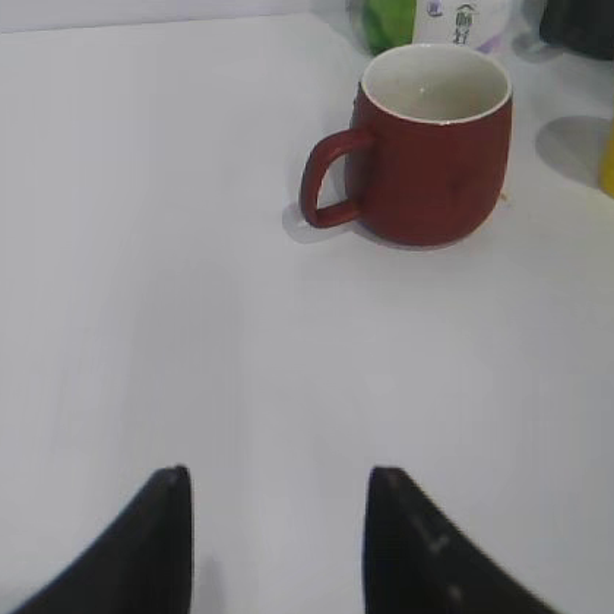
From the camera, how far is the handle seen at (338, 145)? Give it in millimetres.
377 mm

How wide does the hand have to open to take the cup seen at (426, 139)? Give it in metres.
0.084 m

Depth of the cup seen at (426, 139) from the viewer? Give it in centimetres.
35.7 cm

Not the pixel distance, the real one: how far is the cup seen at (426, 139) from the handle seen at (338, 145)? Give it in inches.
1.8 in

